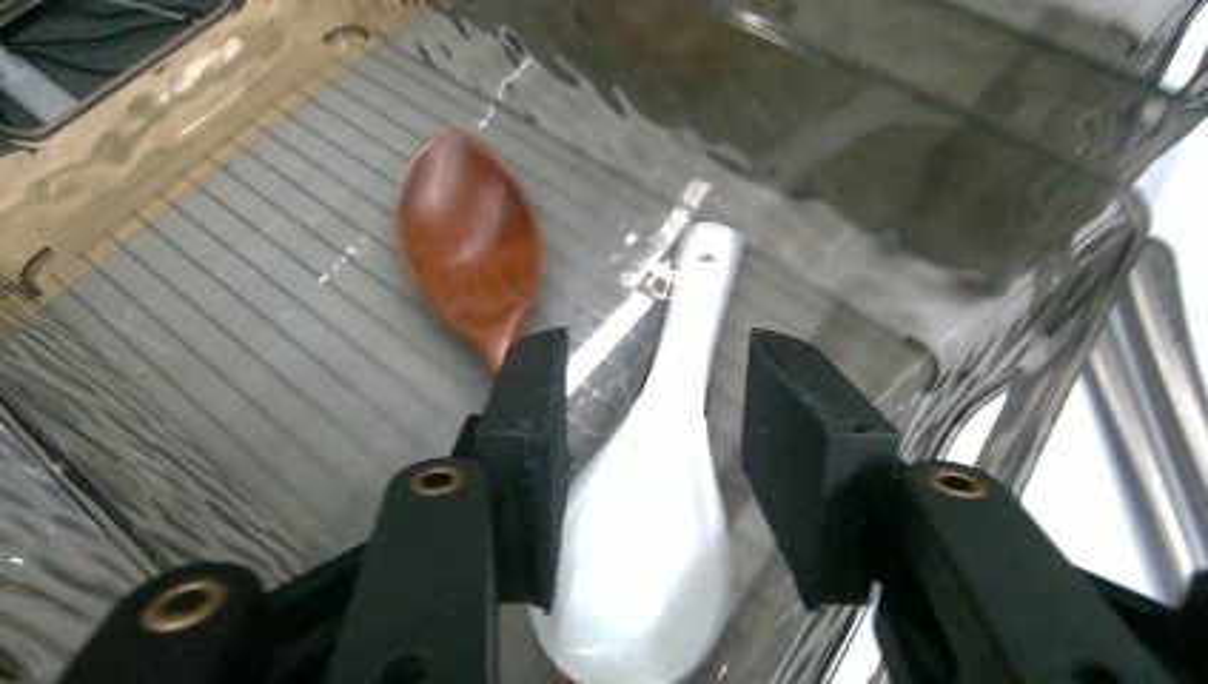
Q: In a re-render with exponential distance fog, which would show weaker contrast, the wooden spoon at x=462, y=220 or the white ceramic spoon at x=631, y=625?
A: the wooden spoon
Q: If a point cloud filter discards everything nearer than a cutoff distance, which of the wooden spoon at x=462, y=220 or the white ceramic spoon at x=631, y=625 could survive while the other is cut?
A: the wooden spoon
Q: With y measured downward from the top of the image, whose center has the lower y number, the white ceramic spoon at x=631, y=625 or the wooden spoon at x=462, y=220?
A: the wooden spoon
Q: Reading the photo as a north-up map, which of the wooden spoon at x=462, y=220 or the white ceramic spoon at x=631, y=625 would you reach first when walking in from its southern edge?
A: the white ceramic spoon
